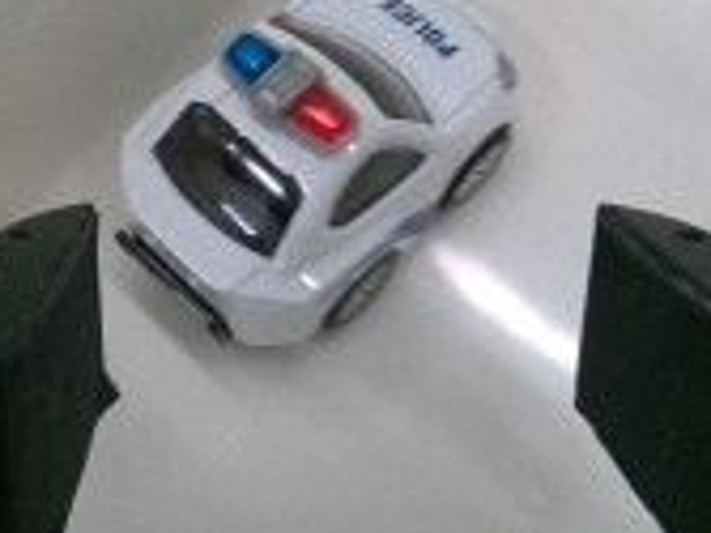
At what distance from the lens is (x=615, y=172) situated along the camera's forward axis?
0.512 feet

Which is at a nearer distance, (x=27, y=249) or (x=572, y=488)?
(x=27, y=249)

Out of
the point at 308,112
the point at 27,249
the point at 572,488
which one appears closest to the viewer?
the point at 27,249

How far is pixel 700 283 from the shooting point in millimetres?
85

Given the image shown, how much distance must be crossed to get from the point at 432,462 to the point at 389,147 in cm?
5.0

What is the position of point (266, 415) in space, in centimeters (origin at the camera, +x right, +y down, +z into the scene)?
(-1.5, 2.4, 14.9)

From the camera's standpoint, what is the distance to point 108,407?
5.88 inches

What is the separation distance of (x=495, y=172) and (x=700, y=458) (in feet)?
0.263

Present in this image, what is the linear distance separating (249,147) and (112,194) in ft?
0.144

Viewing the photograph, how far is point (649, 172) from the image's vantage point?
0.156 meters

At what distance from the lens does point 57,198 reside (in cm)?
15.5

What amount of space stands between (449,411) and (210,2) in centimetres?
7.9

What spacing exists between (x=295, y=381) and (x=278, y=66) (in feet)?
0.173

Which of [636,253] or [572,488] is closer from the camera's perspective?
[636,253]

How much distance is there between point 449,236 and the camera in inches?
6.09

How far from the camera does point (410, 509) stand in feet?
0.475

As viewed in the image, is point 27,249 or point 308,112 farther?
point 308,112

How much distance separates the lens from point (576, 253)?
0.153 m

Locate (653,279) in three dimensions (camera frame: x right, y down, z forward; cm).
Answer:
(2.8, 0.1, 9.0)

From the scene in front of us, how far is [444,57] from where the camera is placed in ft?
0.465

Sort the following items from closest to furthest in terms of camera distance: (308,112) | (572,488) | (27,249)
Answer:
(27,249) → (308,112) → (572,488)

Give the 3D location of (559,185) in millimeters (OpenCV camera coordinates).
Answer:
(33, -14, 156)

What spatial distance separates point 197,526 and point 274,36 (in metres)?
0.076
